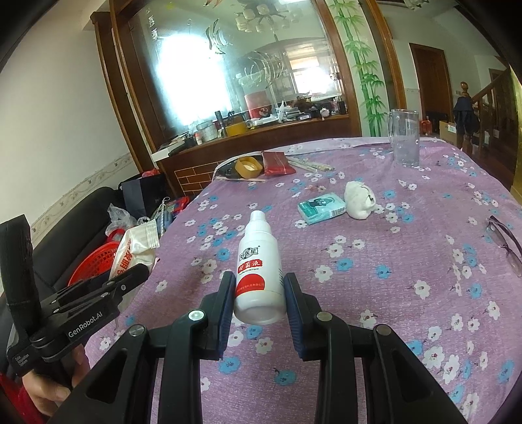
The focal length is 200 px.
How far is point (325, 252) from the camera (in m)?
0.27
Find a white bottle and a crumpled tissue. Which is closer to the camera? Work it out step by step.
White bottle: at (259, 274), depth ≈ 11.0 cm
Crumpled tissue: at (359, 199), depth ≈ 29.1 cm
Comparison: 11.0 < 29.1
Closer: white bottle
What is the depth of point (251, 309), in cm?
9.8
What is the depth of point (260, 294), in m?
0.10
